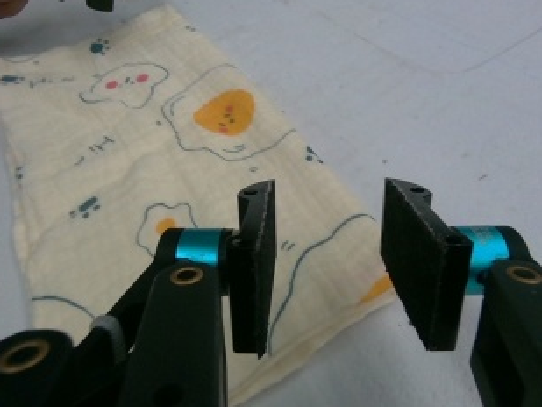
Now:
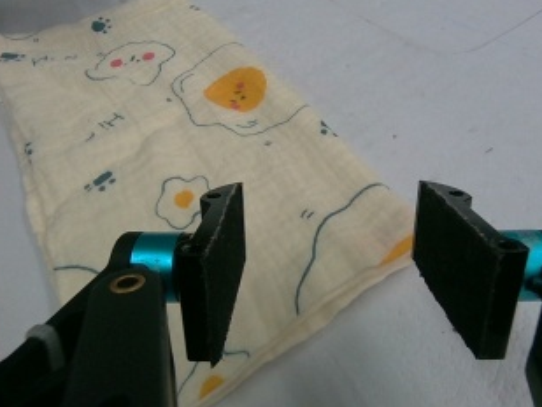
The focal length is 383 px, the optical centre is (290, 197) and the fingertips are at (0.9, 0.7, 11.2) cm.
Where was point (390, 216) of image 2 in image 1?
[372, 250]
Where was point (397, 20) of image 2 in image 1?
[394, 38]
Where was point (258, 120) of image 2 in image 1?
[245, 144]
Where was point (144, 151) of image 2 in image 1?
[131, 176]
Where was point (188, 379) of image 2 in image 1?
out of view
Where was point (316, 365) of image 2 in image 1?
out of view
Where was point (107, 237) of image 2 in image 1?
[87, 266]
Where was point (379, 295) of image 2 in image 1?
[358, 335]
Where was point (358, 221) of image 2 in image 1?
[339, 255]
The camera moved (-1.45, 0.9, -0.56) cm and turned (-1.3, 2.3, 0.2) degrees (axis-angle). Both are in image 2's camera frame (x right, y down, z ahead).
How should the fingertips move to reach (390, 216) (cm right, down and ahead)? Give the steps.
Match in image 1: (372, 250)
Lens distortion: small
Without the rotation = (372, 250) rotated by (1.3, -2.3, -0.2) degrees = (356, 241)
Parallax in x = 356 - 390 = -34 px
Pixels from centre = 356 - 290 = 66 px
Depth = (focal length * move right - pixels from centre * move ahead) / parallax = (383 * (-1.45) - 66 * (-0.56)) / (-34) = (-555.35 - (-36.96)) / (-34) = -518.39 / (-34) = 15.2 cm
Right of the camera = (x - centre x) * depth / focal length = (390 - 290) * 15.2 / 383 = 4.0 cm
Down from the camera = (y - centre y) * depth / focal length = (216 - 197) * 15.2 / 383 = 0.8 cm
From the fingertips = (right, down, depth) - fingertips = (4.0, 0.8, 15.2) - (0.9, 0.7, 11.2) = (3.1, 0.1, 4.0) cm
Between the fingers? no
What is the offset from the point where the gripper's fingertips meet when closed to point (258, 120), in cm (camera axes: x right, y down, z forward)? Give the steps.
Match in image 1: (245, 144)
Lens distortion: small
Without the rotation = (245, 144) rotated by (1.3, -2.3, -0.2) degrees = (229, 135)
Parallax in x = 229 - 258 = -29 px
Pixels from centre = 229 - 290 = -61 px
Depth = (focal length * move right - pixels from centre * move ahead) / parallax = (383 * (-1.45) - (-61) * (-0.56)) / (-29) = (-555.35 - 34.16) / (-29) = -589.51 / (-29) = 20.3 cm
Right of the camera = (x - centre x) * depth / focal length = (258 - 290) * 20.3 / 383 = -1.7 cm
Down from the camera = (y - centre y) * depth / focal length = (120 - 197) * 20.3 / 383 = -4.1 cm
From the fingertips = (right, down, depth) - fingertips = (-1.7, -4.1, 20.3) - (0.9, 0.7, 11.2) = (-2.6, -4.8, 9.1) cm
Between the fingers? no
